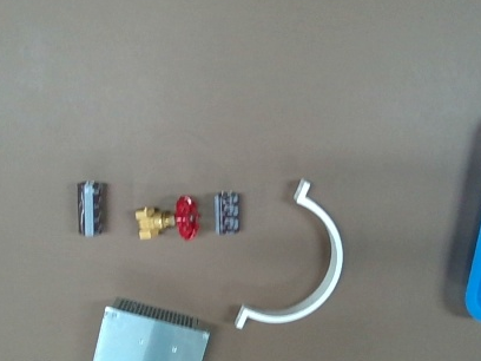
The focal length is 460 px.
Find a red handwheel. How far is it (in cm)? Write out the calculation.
Position in the image: (186, 214)
Edges: (186, 196), (186, 240)
Apparent size = 240 - 196 = 44 px
Actual size ~ 5.0 cm
Distance from the camera = focal length * actual size / apparent size = 460 * 5.0 / 44 = 52.3 cm
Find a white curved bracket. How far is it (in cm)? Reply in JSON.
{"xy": [310, 304], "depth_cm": 56.4}
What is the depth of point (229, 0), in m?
0.518
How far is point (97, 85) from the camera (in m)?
0.533
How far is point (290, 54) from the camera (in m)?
0.530
